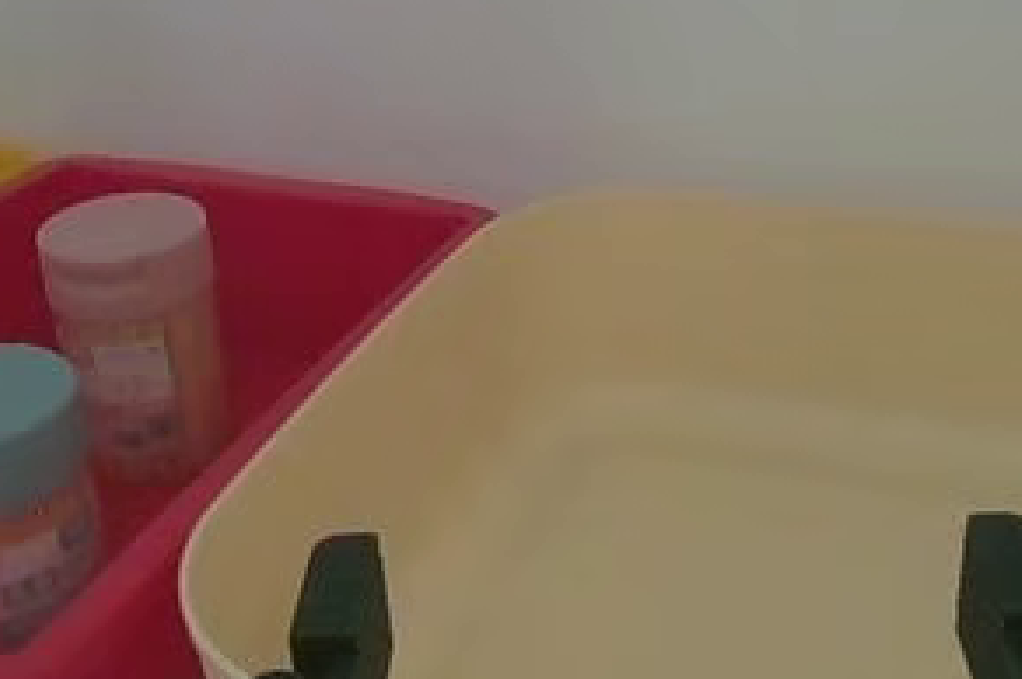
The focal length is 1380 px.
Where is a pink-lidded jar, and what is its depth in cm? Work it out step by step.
Location: (127, 260)
Edge pixels: (117, 194), (159, 481)
Apparent size = sqrt((159 - 117)**2 + (481 - 194)**2) = 290 px
Physical size ~ 9.0 cm
Depth = focal length * physical size / apparent size = 1380 * 9.0 / 290 = 42.8 cm
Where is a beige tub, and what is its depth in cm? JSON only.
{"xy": [670, 446], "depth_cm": 45.1}
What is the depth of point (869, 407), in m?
0.458
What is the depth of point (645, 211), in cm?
45.3
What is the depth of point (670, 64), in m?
0.456
